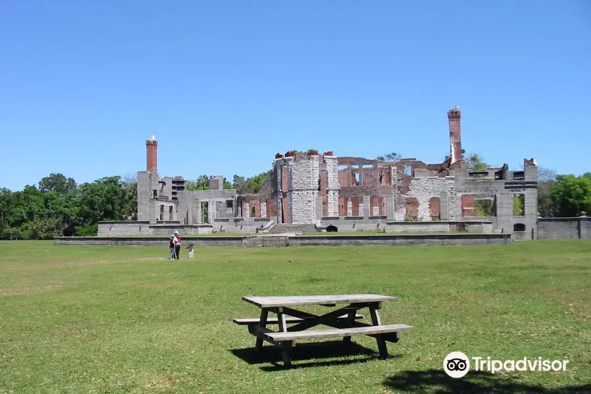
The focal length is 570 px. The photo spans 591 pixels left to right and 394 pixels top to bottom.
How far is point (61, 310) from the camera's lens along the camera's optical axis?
11.6 m

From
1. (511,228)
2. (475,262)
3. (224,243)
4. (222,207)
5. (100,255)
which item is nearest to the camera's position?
(475,262)

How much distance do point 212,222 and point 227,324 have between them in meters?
50.5

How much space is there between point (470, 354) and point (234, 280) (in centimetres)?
925

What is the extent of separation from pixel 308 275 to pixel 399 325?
28.2 feet

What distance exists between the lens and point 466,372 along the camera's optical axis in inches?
274

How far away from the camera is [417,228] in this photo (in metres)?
43.3

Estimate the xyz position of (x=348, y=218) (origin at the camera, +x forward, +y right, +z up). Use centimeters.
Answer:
(4778, 443, -184)

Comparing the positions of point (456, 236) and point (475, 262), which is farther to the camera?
point (456, 236)

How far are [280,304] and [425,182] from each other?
159ft

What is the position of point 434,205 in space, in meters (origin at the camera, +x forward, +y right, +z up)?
(56.19, 13.69, -0.81)

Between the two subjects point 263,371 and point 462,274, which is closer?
point 263,371

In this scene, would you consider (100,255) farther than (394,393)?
Yes

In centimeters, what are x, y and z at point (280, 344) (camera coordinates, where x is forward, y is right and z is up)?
(763, -20, -197)

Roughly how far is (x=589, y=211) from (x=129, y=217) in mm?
56217

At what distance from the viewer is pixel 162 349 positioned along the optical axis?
8312 millimetres

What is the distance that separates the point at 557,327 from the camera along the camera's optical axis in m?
9.16

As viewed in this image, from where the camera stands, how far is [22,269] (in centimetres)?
2119

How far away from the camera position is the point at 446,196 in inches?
1875

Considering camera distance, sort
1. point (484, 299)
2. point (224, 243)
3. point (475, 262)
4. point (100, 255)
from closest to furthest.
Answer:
point (484, 299) → point (475, 262) → point (100, 255) → point (224, 243)

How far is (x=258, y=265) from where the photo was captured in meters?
20.4

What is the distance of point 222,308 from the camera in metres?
11.6

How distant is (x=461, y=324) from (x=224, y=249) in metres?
23.3
